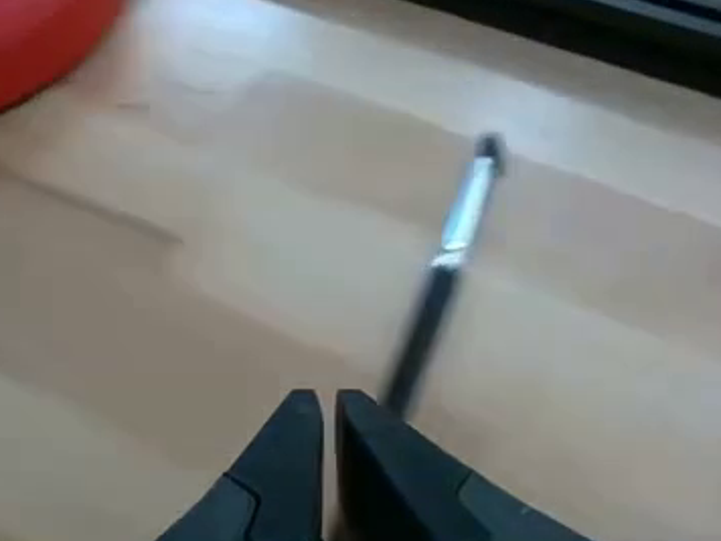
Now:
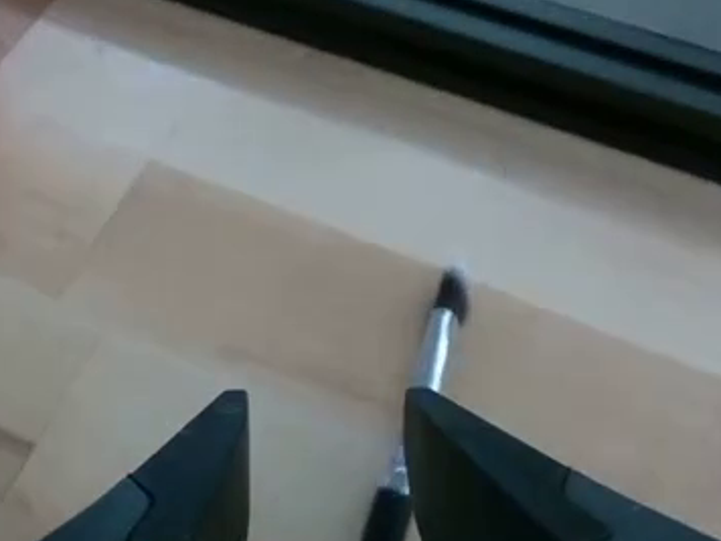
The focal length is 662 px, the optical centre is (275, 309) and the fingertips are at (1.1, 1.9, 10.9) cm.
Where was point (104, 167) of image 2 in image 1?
[230, 68]
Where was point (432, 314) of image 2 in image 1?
[475, 161]
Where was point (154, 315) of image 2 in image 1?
[267, 161]
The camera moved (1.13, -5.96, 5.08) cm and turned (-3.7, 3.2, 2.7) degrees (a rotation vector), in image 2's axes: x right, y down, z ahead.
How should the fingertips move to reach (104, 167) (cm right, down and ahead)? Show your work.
In image 1: (230, 68)
Lens distortion: small
Without the rotation = (230, 68) rotated by (3.7, -3.2, -2.7) degrees = (178, 20)
Shift in y = 20 - 167 = -147 px
Pixels from centre = 20 - 309 = -289 px
Depth = (focal length · move down - pixels from centre · move ahead) / shift = (662 · (-5.96) - (-289) · 5.08) / (-147) = (-3945.52 - (-1468.12)) / (-147) = -2477.4 / (-147) = 16.9 cm
Right of the camera = (x - centre x) · depth / focal length = (104 - 275) · 16.9 / 662 = -4.4 cm
Down from the camera = (y - centre y) · depth / focal length = (167 - 309) · 16.9 / 662 = -3.6 cm
Offset = (right, down, depth) - fingertips = (-4.4, -3.6, 16.9) - (1.1, 1.9, 10.9) = (-5.5, -5.5, 6.0) cm
Would closing now pinch that exact spot? no
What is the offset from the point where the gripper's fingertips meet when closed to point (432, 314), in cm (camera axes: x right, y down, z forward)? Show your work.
In image 1: (475, 161)
Lens distortion: small
Without the rotation = (475, 161) rotated by (3.7, -3.2, -2.7) degrees = (430, 109)
Shift in y = 109 - 314 = -205 px
Pixels from centre = 109 - 309 = -200 px
Depth = (focal length · move down - pixels from centre · move ahead) / shift = (662 · (-5.96) - (-200) · 5.08) / (-205) = (-3945.52 - (-1016)) / (-205) = -2929.52 / (-205) = 14.3 cm
Right of the camera = (x - centre x) · depth / focal length = (432 - 275) · 14.3 / 662 = 3.4 cm
Down from the camera = (y - centre y) · depth / focal length = (314 - 309) · 14.3 / 662 = 0.1 cm
Offset = (right, down, depth) - fingertips = (3.4, 0.1, 14.3) - (1.1, 1.9, 10.9) = (2.3, -1.8, 3.4) cm
Would closing now pinch that exact spot? no
